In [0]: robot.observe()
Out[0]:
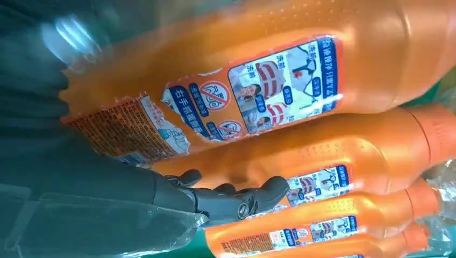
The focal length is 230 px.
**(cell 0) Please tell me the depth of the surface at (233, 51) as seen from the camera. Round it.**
12cm

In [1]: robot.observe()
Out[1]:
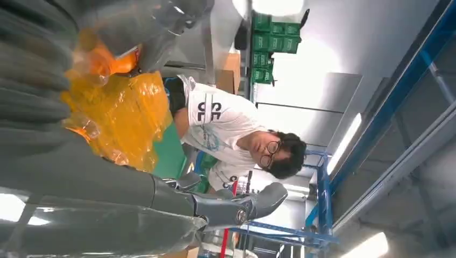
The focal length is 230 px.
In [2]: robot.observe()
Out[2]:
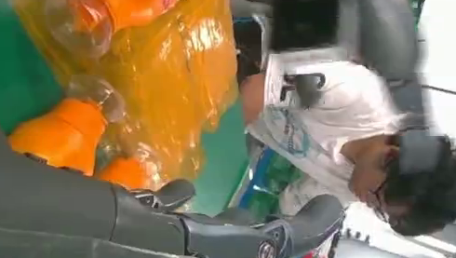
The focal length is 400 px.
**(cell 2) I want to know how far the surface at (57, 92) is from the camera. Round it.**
42cm

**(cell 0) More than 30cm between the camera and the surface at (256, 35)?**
no

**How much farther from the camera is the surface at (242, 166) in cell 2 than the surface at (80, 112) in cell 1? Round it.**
58cm

